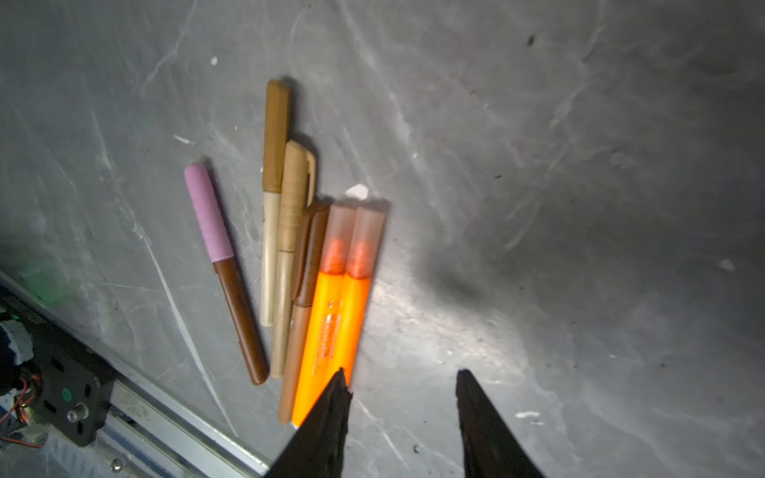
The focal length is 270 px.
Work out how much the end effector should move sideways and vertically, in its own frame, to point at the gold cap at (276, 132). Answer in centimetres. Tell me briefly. It's 6.5 centimetres to the left and 6.7 centimetres up.
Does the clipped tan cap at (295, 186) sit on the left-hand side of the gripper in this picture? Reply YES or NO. YES
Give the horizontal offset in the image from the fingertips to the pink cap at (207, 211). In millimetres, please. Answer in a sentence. The off-center distance of the pink cap at (207, 211) from the gripper centerline is 118 millimetres to the left.
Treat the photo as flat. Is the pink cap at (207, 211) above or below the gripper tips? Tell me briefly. In the photo, the pink cap at (207, 211) is above the gripper tips.
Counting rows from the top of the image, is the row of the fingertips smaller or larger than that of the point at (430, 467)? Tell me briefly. The row number is smaller for the fingertips.
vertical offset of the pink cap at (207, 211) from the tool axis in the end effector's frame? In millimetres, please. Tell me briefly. You'd move 23 millimetres up.
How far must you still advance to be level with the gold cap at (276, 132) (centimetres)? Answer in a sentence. The forward distance from the fingertips along the approach axis to the gold cap at (276, 132) is 9.1 centimetres.
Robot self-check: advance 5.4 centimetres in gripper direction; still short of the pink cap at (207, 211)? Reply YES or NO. YES
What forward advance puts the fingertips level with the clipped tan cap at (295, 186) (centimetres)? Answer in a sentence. Projected onto the approach axis, the distance from the fingertips to the clipped tan cap at (295, 186) comes to 8.4 centimetres.
